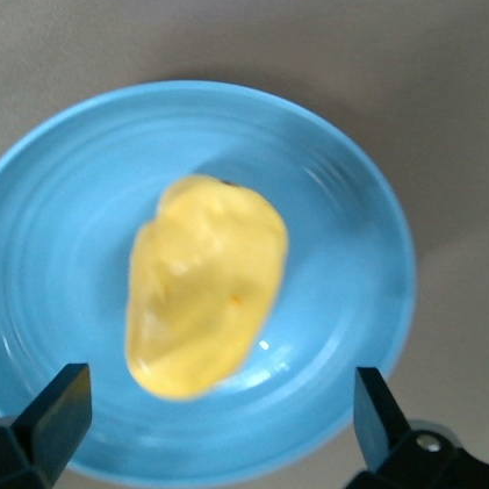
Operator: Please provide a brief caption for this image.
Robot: A yellow lump on a blue plate between gripper fingers
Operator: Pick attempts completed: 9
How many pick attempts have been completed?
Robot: 9 pick attempts
Operator: Which object, the light-blue plate at (31,244) or the object at (208,287), has more distance to the camera?
Robot: The light-blue plate
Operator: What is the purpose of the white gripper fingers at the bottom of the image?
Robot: The gripper fingers are black, not white.
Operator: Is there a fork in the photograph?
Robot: No, there is no fork.
